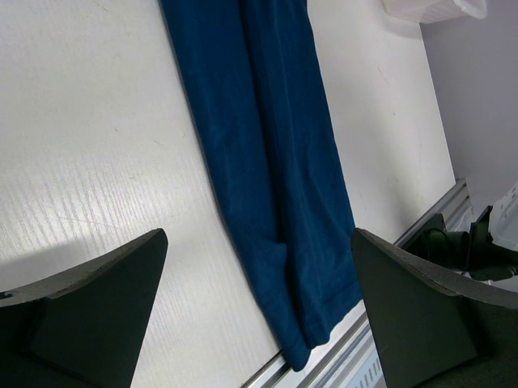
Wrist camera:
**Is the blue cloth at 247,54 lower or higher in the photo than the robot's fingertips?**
higher

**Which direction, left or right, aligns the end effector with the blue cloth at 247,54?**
left

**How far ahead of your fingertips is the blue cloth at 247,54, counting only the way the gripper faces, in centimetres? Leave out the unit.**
21.7

